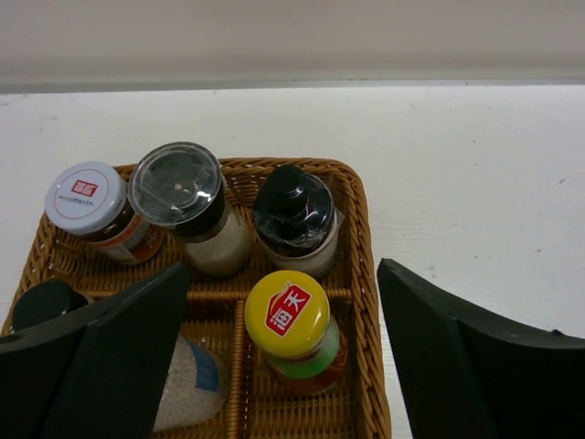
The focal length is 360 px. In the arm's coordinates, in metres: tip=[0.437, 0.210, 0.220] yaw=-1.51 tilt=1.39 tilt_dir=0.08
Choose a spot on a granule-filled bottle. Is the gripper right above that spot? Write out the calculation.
Granule-filled bottle: pixel (187, 380)
Going straight down, the gripper lands at: (282, 269)
Gap right in the picture ≈ -0.066 m
Gap up in the picture ≈ -0.033 m
Picture right, in the arm's axes = (cos(yaw), sin(yaw)) = (cos(-1.51), sin(-1.51)) = (0.061, -0.998)
Picture up, in the arm's axes = (-sin(yaw), cos(yaw)) = (0.998, 0.061)
Move = gap right × picture right + gap up × picture up = -0.066 × (0.061, -0.998) + (-0.033) × (0.998, 0.061) = (-0.037, 0.064) m
Target = tip + move = (0.437, 0.210) + (-0.037, 0.064) = (0.400, 0.274) m
Distance to move = √((-0.037)² + 0.064²) = 0.074 m
Lined up (within 0.02 m)? 0.074 ≥ 0.02, so no
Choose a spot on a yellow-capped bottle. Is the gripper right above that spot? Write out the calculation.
Yellow-capped bottle: pixel (287, 315)
Going straight down, the gripper lands at: (282, 269)
Gap right in the picture ≈ 0.003 m
Gap up in the picture ≈ -0.019 m
Picture right, in the arm's axes = (cos(yaw), sin(yaw)) = (cos(-1.51), sin(-1.51)) = (0.061, -0.998)
Picture up, in the arm's axes = (-sin(yaw), cos(yaw)) = (0.998, 0.061)
Move = gap right × picture right + gap up × picture up = 0.003 × (0.061, -0.998) + (-0.019) × (0.998, 0.061) = (-0.019, -0.004) m
Target = tip + move = (0.437, 0.210) + (-0.019, -0.004) = (0.418, 0.206) m
Distance to move = √((-0.019)² + (-0.004)²) = 0.019 m
Lined up (within 0.02 m)? 0.019 < 0.02, so yes
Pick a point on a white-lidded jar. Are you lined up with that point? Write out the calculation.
White-lidded jar: pixel (83, 197)
Going straight down, the gripper lands at: (282, 269)
Gap right in the picture ≈ -0.168 m
Gap up in the picture ≈ 0.101 m
Picture right, in the arm's axes = (cos(yaw), sin(yaw)) = (cos(-1.51), sin(-1.51)) = (0.061, -0.998)
Picture up, in the arm's axes = (-sin(yaw), cos(yaw)) = (0.998, 0.061)
Move = gap right × picture right + gap up × picture up = -0.168 × (0.061, -0.998) + 0.101 × (0.998, 0.061) = (0.091, 0.174) m
Target = tip + move = (0.437, 0.210) + (0.091, 0.174) = (0.528, 0.384) m
Distance to move = √(0.091² + 0.174²) = 0.196 m
Lined up (within 0.02 m)? 0.196 ≥ 0.02, so no
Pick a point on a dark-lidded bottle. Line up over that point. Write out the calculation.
Dark-lidded bottle: pixel (46, 303)
Going straight down, the gripper lands at: (282, 269)
Gap right in the picture ≈ -0.165 m
Gap up in the picture ≈ 0.014 m (measured in the arm's xy plane; from this camera angle, the point appears below the landing spot)
Picture right, in the arm's axes = (cos(yaw), sin(yaw)) = (cos(-1.51), sin(-1.51)) = (0.061, -0.998)
Picture up, in the arm's axes = (-sin(yaw), cos(yaw)) = (0.998, 0.061)
Move = gap right × picture right + gap up × picture up = -0.165 × (0.061, -0.998) + 0.014 × (0.998, 0.061) = (0.004, 0.166) m
Target = tip + move = (0.437, 0.210) + (0.004, 0.166) = (0.441, 0.376) m
Distance to move = √(0.004² + 0.166²) = 0.166 m
Lined up to begin with (within 0.02 m)? 0.166 ≥ 0.02, so no
